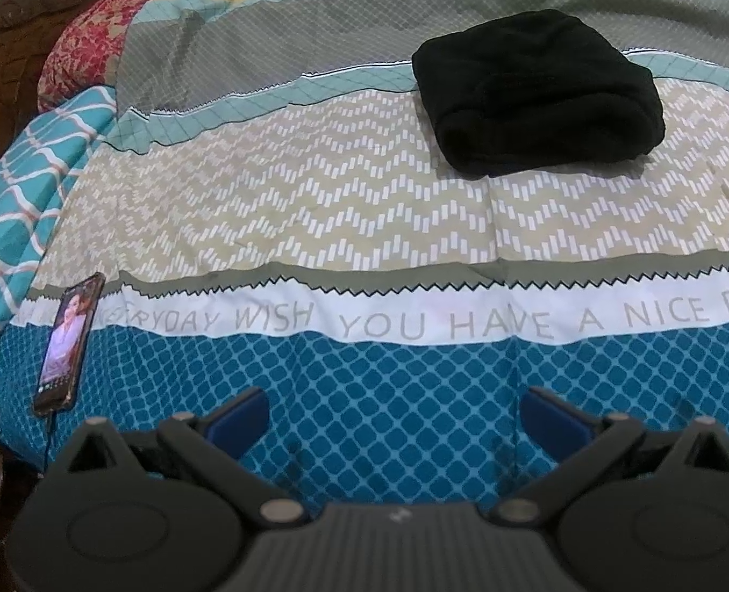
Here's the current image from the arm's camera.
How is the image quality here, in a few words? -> Dim and slightly grainy, but readable.
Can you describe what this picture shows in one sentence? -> A gripper's jaws reach over a bed covered with a patterned, lettered sheet, on which lie a folded black cloth item and a phone with its screen lit and a cable plugged in.
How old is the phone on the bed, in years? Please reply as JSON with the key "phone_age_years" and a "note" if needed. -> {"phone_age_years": null, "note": "I can't tell the phone's age from the photo."}
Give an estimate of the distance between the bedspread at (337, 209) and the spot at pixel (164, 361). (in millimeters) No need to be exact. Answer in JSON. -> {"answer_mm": 163}
